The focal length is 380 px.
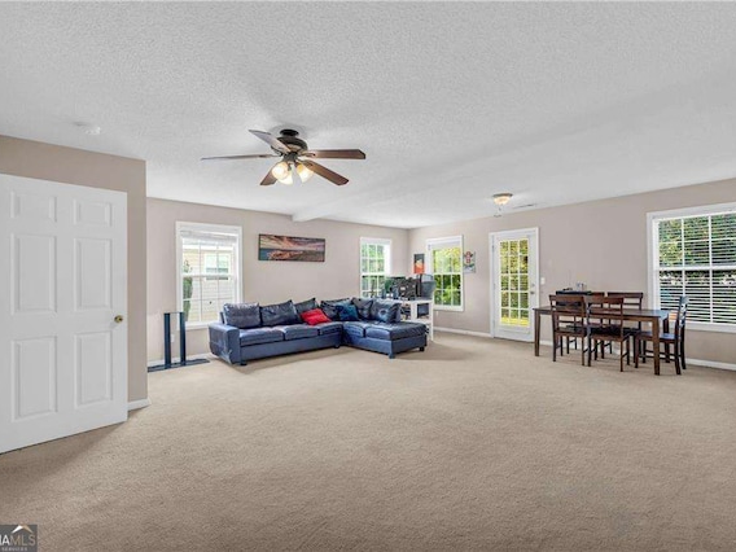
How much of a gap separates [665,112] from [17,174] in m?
5.08

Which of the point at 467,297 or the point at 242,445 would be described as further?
the point at 467,297

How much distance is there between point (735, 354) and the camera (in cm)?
487

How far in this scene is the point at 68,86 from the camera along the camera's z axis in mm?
2379

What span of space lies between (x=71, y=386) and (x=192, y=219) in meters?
3.38

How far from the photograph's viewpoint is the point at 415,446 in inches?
111

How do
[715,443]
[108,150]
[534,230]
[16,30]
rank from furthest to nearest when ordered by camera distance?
[534,230], [108,150], [715,443], [16,30]

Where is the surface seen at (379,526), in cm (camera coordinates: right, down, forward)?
(6, 126, 192)

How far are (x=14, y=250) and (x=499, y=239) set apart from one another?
7.05 metres

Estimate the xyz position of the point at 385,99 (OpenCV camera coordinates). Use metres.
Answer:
(0.12, -1.20, 2.59)

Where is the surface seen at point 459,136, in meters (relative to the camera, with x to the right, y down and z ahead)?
(0.79, -1.21, 3.31)

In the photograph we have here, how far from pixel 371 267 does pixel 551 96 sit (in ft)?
20.7

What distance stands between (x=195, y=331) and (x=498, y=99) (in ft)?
17.6

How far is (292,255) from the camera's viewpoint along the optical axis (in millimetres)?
7173

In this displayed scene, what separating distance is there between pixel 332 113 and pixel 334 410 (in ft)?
8.42

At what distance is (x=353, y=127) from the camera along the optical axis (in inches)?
121

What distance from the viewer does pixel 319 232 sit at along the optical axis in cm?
764

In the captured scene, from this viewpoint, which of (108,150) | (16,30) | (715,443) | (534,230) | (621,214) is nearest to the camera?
(16,30)

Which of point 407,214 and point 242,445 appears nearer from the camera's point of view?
point 242,445

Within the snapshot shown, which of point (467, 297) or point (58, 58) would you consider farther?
point (467, 297)

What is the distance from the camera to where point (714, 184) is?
498 cm

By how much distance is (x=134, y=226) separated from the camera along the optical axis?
12.1 feet

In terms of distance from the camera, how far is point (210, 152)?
3630 mm
